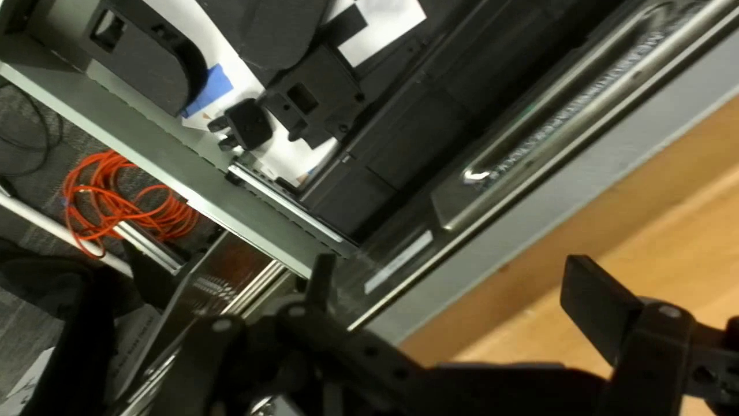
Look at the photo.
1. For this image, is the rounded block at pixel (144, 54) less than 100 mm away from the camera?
no
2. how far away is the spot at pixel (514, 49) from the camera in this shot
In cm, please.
About 32.2 cm.
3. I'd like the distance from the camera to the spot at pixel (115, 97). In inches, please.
Looks like 14.6 in.
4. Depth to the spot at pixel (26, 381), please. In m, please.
Close to 1.389 m.
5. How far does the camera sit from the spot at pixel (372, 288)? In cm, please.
Approximately 31.2 cm.
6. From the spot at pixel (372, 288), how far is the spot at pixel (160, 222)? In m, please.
~1.094 m
